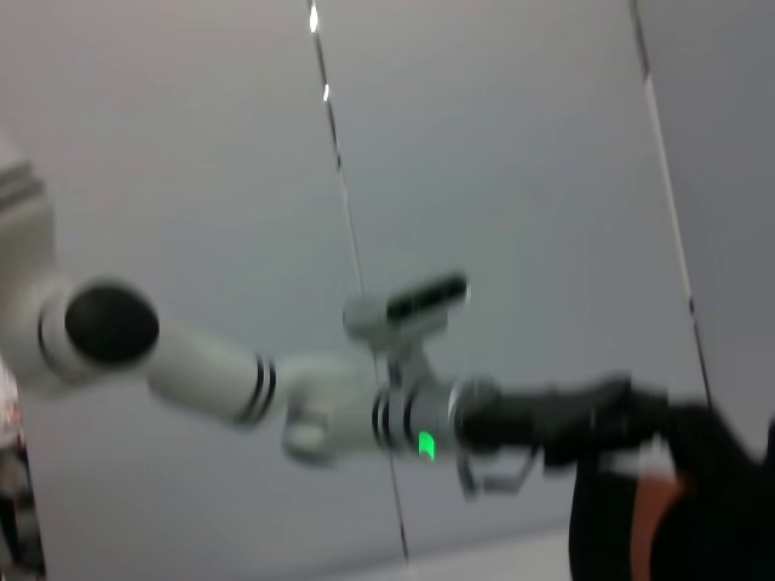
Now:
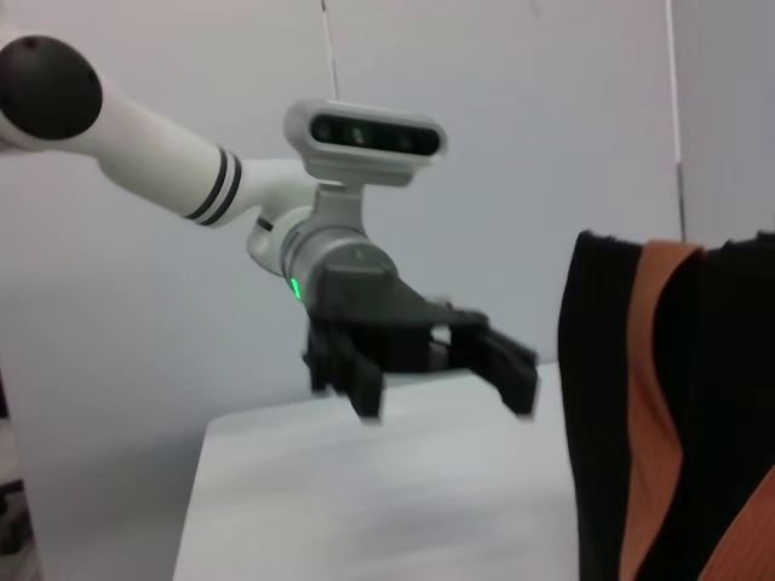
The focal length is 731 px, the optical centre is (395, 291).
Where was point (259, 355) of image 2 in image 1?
[290, 546]
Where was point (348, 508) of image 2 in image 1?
out of view
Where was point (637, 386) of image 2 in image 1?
out of view
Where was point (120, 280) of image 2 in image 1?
[155, 479]
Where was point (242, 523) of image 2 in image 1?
out of view
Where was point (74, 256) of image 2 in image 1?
[112, 458]
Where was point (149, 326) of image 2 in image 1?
[182, 523]
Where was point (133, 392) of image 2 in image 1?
out of view
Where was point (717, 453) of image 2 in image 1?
out of view
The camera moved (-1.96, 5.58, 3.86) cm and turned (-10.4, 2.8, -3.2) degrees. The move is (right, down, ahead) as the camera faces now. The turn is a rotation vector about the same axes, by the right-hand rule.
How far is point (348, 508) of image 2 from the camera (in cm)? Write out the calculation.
Same point in image 1: out of view, so can't triangulate
Estimated depth ~ 55.0 cm
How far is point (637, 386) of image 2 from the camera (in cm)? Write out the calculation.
Same point in image 1: out of view, so can't triangulate
Estimated depth ~ 25.8 cm
